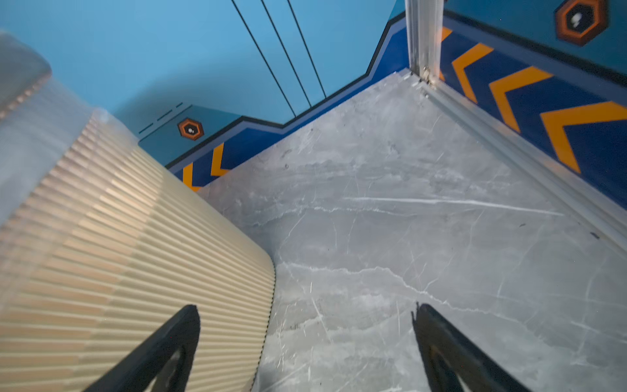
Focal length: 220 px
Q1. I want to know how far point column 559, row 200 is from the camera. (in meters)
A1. 0.230 m

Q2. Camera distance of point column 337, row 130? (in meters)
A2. 0.417 m

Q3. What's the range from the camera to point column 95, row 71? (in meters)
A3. 0.330 m

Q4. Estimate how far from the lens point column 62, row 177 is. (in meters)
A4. 0.115 m

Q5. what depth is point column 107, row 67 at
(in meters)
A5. 0.330 m

